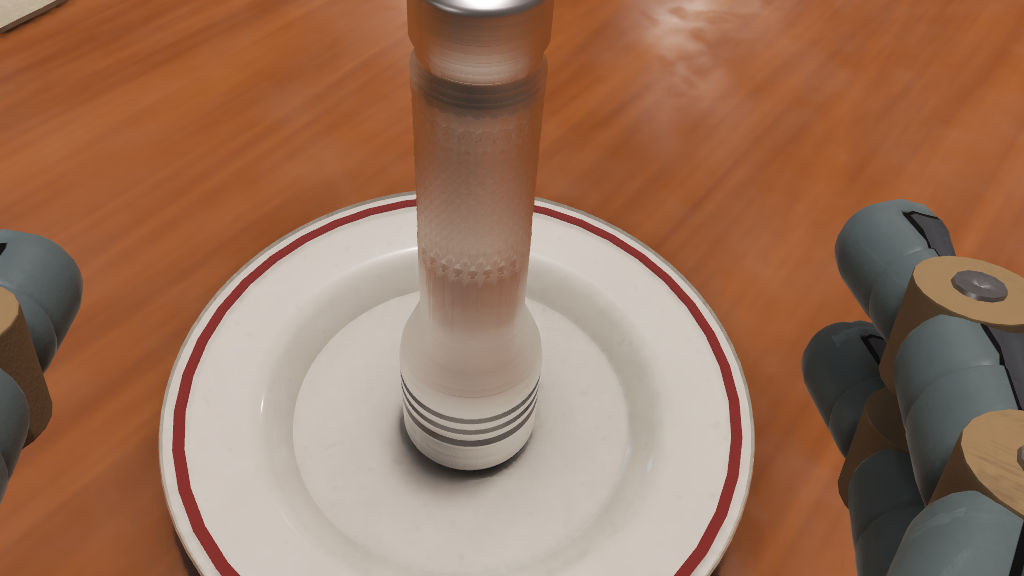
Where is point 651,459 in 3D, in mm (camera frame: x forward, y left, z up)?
(277, -45, -55)

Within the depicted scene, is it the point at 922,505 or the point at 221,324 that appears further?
the point at 221,324

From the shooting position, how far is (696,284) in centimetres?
34.5

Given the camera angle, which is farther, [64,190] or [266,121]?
[266,121]

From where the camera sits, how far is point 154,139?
1.265ft

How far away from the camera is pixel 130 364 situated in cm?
30.7

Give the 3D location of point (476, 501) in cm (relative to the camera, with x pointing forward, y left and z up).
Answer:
(27.3, 1.1, -6.7)

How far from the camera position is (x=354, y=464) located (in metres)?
0.280

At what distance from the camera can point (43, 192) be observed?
36.0cm

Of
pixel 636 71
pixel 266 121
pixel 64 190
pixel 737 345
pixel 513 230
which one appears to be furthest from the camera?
pixel 636 71

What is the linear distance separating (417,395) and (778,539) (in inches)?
4.89

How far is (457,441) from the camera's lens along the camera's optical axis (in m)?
0.267

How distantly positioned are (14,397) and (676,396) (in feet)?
0.741

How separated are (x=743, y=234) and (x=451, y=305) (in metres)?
0.180

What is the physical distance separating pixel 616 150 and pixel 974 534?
1.123ft

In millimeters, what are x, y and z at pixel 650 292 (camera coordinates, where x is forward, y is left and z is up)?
(317, -51, -2)

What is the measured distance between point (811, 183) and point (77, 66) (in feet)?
1.149

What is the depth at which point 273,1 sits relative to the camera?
1.520 feet

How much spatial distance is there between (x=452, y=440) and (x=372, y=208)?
0.360 feet

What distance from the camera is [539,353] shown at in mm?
260

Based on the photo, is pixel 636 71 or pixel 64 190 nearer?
pixel 64 190

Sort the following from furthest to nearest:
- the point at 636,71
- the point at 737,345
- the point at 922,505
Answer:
the point at 636,71
the point at 737,345
the point at 922,505

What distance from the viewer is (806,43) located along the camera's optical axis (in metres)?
0.463
